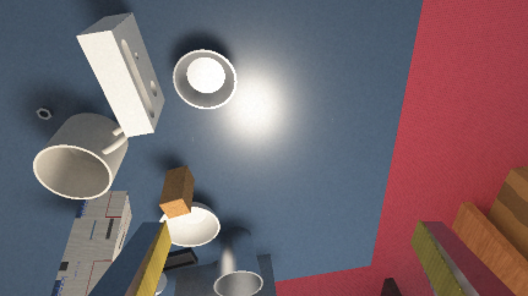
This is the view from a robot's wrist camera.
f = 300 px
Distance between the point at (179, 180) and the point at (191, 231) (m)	0.150 m
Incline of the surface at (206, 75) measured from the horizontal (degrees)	0 degrees
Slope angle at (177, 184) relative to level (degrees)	90 degrees
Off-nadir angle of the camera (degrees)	35 degrees
